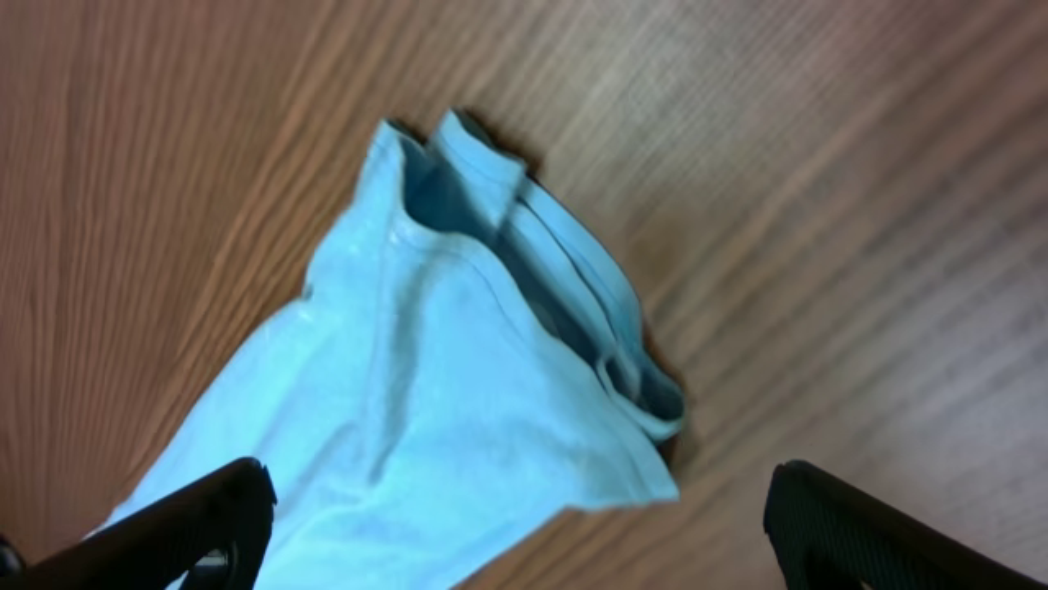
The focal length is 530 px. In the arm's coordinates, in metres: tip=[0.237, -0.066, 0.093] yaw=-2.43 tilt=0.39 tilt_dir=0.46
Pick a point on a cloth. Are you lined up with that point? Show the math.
Cloth: pixel (449, 400)
Going straight down, the gripper lands at: (631, 304)
Error right in the picture ≈ -0.068 m
Error up in the picture ≈ -0.048 m
Picture right, in the arm's axes = (cos(yaw), sin(yaw)) = (cos(-2.43), sin(-2.43)) = (-0.757, -0.653)
Picture up, in the arm's axes = (-sin(yaw), cos(yaw)) = (0.653, -0.757)
Move = error right × picture right + error up × picture up = -0.068 × (-0.757, -0.653) + (-0.048) × (0.653, -0.757) = (0.020, 0.081) m
New position = tip + move = (0.237, -0.066) + (0.020, 0.081) = (0.257, 0.015) m
Distance to move = √(0.020² + 0.081²) = 0.083 m
Lined up (within 0.02 m)? 0.083 ≥ 0.02, so no
